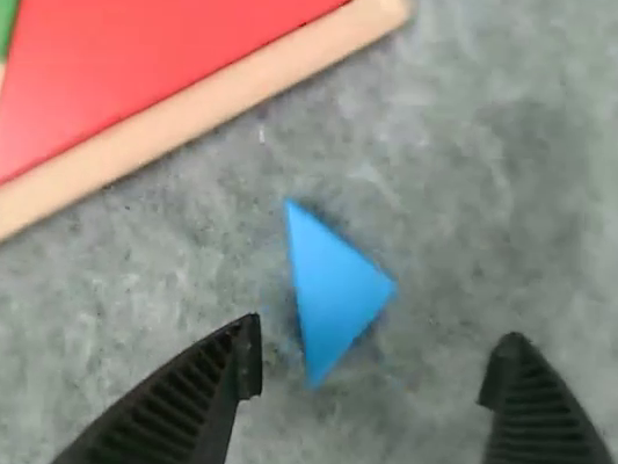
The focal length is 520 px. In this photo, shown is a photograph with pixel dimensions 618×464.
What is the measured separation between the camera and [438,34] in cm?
13.9

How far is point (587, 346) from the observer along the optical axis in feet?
0.51

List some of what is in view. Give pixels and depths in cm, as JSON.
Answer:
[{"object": "fuzzy grey mat", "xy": [520, 180], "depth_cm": 14.6}, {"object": "blue triangle", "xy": [334, 290], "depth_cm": 13.1}]

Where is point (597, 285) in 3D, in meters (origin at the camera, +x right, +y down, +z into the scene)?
(0.084, 0.016, 0.153)

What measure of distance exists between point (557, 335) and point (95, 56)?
14.2 centimetres

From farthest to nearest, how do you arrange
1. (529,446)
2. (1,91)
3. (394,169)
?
(394,169), (1,91), (529,446)

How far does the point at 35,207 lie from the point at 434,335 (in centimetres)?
10.6

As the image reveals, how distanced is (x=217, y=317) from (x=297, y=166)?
4.4 cm

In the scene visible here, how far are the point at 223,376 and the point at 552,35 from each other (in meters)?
0.12

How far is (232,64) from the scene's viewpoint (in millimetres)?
121

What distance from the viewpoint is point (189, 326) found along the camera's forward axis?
13.3cm

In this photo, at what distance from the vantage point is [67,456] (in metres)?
0.08

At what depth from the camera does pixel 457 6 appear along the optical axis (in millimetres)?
139

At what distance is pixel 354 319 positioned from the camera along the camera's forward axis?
0.13m

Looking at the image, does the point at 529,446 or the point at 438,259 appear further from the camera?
the point at 438,259

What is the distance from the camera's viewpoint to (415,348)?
14.5cm

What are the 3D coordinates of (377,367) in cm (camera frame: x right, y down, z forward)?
(1.9, 3.7, 14.4)

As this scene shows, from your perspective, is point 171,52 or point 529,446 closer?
point 529,446
